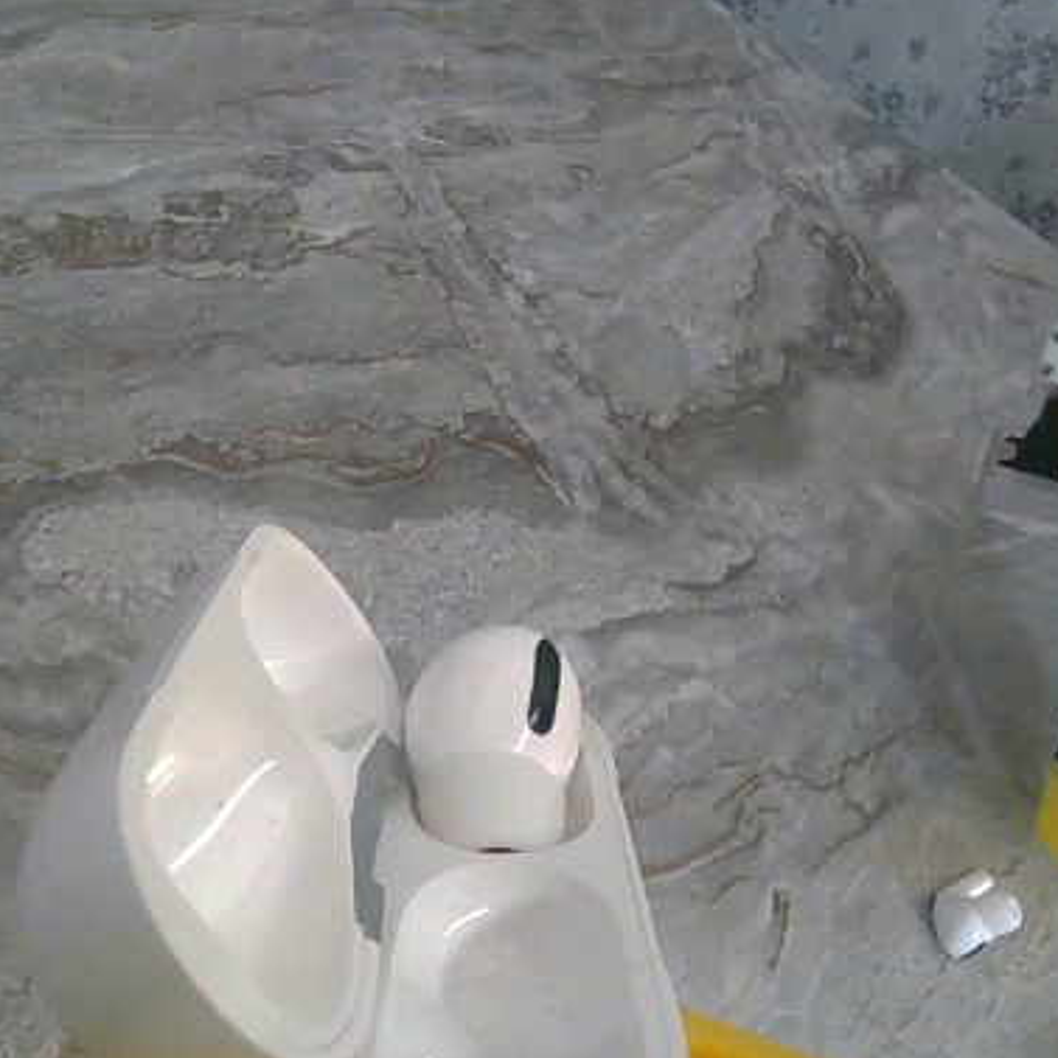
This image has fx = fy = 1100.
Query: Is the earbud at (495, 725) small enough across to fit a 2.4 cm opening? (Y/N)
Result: Y
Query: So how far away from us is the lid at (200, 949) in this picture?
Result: I'd estimate 5.9 cm.
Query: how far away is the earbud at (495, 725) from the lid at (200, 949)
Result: It comes to 2.9 cm.
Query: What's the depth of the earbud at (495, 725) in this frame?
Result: About 8.0 cm from the camera.
